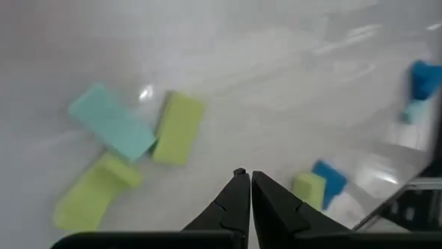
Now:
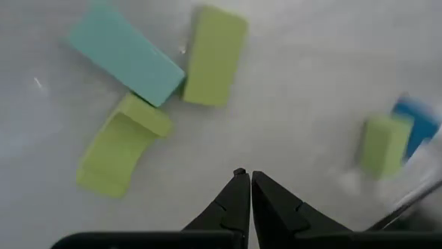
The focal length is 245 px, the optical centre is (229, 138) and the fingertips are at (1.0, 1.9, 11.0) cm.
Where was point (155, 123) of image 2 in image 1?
[128, 175]
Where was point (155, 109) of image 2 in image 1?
[127, 167]
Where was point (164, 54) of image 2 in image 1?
[142, 123]
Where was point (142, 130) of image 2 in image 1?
[117, 180]
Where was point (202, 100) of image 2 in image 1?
[168, 159]
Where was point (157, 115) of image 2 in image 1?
[130, 169]
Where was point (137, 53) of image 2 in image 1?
[123, 122]
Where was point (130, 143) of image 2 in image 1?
[104, 191]
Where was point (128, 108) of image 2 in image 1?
[109, 163]
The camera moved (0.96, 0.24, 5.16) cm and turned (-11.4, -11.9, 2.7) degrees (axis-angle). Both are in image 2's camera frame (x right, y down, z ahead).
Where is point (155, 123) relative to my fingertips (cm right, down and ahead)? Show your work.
Match in image 1: (128, 175)
Lens distortion: small
With the camera's turn undone = (128, 175) rotated by (11.4, 11.9, -2.7) degrees = (185, 128)
Shift in x = 185 − 155 = 30 px
Pixels from centre = 185 − 229 = -44 px
Depth = (focal length × move right − pixels from centre × move ahead) / shift = (245 × 0.96 − (-44) × 5.16) / 30 = (235.2 − (-227.04)) / 30 = 462.24 / 30 = 15.4 cm
Right of the camera = (x − centre x) × depth / focal length = (155 − 229) × 15.4 / 245 = -4.7 cm
Down from the camera = (y − centre y) × depth / focal length = (123 − 138) × 15.4 / 245 = -0.9 cm
Offset = (right, down, depth) − fingertips = (-4.7, -0.9, 15.4) − (1.0, 1.9, 11.0) = (-5.7, -2.8, 4.4) cm
Between the fingers? no
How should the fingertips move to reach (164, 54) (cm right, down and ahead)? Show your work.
Match in image 1: (142, 123)
Lens distortion: small
With the camera's turn undone = (142, 123) rotated by (11.4, 11.9, -2.7) degrees = (193, 78)
Shift in x = 193 − 164 = 29 px
Pixels from centre = 193 − 229 = -36 px
Depth = (focal length × move right − pixels from centre × move ahead) / shift = (245 × 0.96 − (-36) × 5.16) / 29 = (235.2 − (-185.76)) / 29 = 420.96 / 29 = 14.5 cm
Right of the camera = (x − centre x) × depth / focal length = (164 − 229) × 14.5 / 245 = -3.8 cm
Down from the camera = (y − centre y) × depth / focal length = (54 − 138) × 14.5 / 245 = -5.0 cm
Offset = (right, down, depth) − fingertips = (-3.8, -5.0, 14.5) − (1.0, 1.9, 11.0) = (-4.8, -6.9, 3.5) cm
Between the fingers? no
